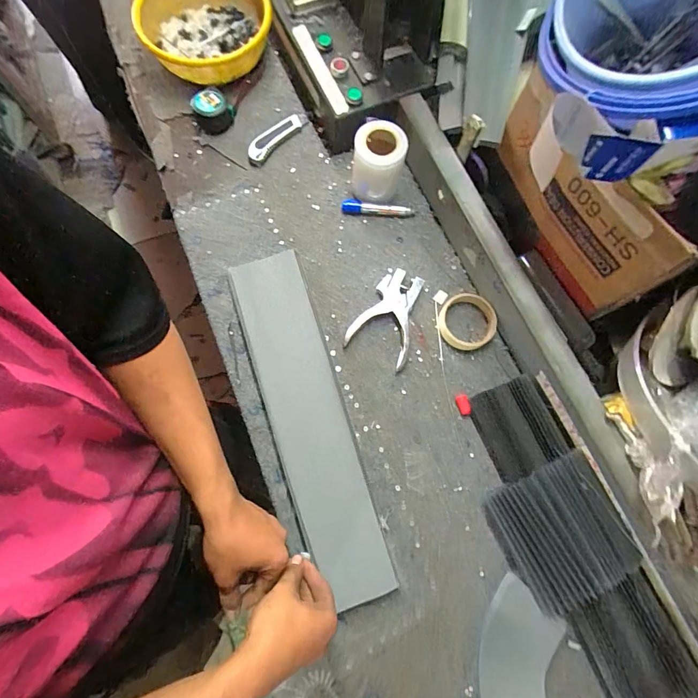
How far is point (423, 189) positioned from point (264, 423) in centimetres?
47.1

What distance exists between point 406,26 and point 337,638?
91.1 cm

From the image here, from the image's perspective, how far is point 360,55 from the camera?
2.066 feet

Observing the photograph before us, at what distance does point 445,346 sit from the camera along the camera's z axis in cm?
60.3

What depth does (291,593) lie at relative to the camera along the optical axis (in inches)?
15.99

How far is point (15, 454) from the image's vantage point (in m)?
0.226

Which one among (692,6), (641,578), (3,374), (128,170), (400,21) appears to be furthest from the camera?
(128,170)

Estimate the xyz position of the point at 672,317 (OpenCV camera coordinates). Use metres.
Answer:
(0.371, -0.037, 0.443)

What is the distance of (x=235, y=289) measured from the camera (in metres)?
0.610

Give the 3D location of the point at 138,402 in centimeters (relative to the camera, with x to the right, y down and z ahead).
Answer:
(-21.0, 5.4, 38.6)

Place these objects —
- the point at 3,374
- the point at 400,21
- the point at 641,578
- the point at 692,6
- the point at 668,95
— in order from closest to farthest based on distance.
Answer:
1. the point at 3,374
2. the point at 668,95
3. the point at 692,6
4. the point at 641,578
5. the point at 400,21

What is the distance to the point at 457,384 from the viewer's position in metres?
0.588

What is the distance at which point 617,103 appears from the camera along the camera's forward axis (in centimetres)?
35.6

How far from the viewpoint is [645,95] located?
34.9 cm

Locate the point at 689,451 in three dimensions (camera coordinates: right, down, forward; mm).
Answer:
(360, 108, 408)

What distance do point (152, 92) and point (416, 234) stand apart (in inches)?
22.68

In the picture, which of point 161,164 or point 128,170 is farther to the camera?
point 128,170

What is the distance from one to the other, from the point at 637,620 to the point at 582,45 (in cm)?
69.5

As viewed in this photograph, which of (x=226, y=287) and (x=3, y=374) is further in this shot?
(x=226, y=287)

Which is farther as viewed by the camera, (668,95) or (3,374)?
(668,95)

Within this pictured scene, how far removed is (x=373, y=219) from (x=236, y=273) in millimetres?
243

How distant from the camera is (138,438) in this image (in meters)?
0.385

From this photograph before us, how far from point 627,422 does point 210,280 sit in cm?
62.1
